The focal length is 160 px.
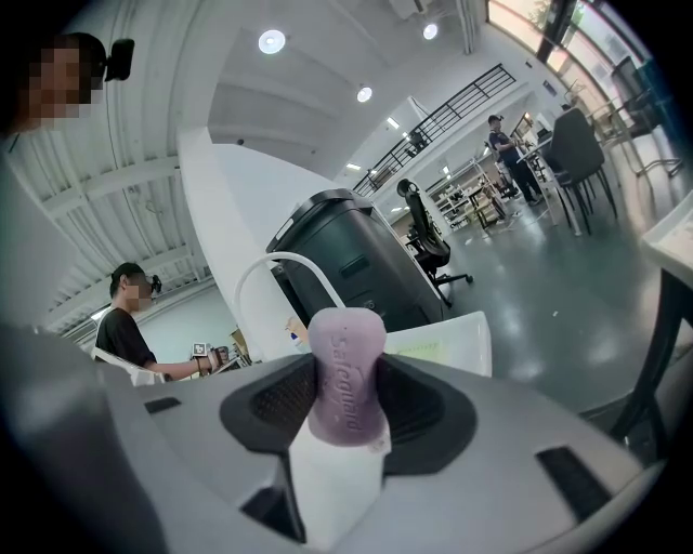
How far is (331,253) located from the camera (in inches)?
25.17

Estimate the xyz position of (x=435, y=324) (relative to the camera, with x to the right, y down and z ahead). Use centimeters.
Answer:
(19.1, 10.8, 31.5)

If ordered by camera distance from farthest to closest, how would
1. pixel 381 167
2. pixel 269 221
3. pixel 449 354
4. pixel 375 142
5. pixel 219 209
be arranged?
pixel 381 167
pixel 375 142
pixel 269 221
pixel 219 209
pixel 449 354

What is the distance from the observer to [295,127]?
11.601ft

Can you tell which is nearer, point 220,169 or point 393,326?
point 393,326

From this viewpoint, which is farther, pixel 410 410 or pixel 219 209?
pixel 219 209

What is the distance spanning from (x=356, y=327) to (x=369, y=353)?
19mm

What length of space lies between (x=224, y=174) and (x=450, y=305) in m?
1.896

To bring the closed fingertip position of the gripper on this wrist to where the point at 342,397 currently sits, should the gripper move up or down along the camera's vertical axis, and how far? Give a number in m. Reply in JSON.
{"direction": "down", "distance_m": 0.033}

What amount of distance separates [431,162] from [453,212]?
1.682 meters

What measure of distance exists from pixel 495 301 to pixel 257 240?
152.3cm

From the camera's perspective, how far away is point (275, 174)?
219.1cm

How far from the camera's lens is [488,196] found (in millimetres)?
2294

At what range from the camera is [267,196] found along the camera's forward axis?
1931 mm

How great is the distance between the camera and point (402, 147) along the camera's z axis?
14.917 ft

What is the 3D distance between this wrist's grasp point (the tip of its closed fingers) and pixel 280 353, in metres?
0.675

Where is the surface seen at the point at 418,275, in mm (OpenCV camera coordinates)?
(349, 8, 751)

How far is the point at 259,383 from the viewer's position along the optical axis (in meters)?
0.062

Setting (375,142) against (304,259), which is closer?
(304,259)

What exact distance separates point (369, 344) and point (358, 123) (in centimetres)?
595.4

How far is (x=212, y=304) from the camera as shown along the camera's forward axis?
285.4cm

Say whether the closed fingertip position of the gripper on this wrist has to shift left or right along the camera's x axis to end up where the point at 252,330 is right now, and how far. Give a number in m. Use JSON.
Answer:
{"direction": "left", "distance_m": 0.389}

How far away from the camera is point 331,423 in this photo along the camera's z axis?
0.307ft

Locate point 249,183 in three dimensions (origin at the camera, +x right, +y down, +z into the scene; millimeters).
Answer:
(-1275, -1193, 1809)

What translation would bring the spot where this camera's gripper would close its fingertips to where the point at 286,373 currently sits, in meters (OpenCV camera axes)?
(-0.025, 0.001, -0.029)

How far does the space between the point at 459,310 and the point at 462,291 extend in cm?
30.4

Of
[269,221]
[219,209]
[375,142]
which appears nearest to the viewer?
[219,209]
